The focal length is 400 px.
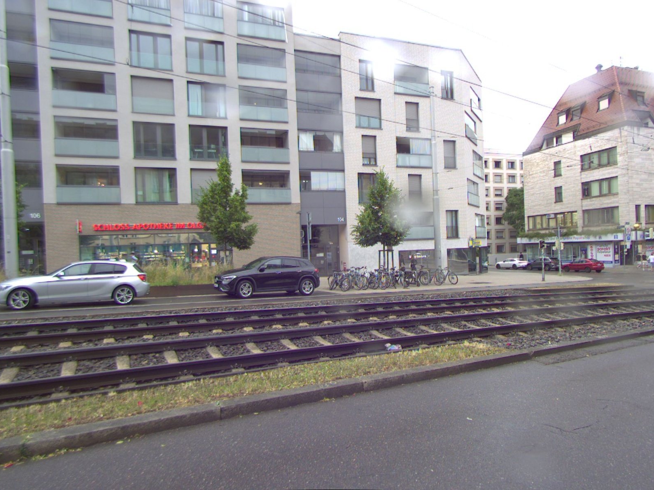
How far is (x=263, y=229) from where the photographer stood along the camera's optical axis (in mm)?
29015

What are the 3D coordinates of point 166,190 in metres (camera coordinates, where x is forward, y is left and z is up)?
(27.38, 10.75, 3.49)

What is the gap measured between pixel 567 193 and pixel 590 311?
145 ft

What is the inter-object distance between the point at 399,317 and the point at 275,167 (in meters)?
22.4

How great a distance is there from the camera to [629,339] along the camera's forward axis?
6.71 metres

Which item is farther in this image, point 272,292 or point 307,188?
point 307,188

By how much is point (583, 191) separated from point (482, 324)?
176 feet

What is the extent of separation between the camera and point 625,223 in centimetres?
4213

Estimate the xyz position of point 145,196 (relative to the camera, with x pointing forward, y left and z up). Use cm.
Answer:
(2702, 1198, 309)

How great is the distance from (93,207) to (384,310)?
73.7ft

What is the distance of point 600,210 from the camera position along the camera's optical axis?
49457mm

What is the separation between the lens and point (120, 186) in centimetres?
2618

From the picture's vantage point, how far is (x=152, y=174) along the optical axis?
1072 inches

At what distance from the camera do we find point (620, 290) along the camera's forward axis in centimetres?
1828

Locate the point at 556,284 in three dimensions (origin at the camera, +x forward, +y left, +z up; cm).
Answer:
(1781, -1033, -173)

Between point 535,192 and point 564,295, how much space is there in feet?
145

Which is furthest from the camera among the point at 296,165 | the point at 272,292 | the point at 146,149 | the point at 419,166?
the point at 419,166

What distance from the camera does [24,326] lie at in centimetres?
816

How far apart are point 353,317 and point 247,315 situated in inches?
103

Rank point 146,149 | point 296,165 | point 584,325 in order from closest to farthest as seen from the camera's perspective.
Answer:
point 584,325, point 146,149, point 296,165

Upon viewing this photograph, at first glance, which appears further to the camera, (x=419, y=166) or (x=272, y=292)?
(x=419, y=166)

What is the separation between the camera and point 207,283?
17552 mm

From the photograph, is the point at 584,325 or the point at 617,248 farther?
the point at 617,248
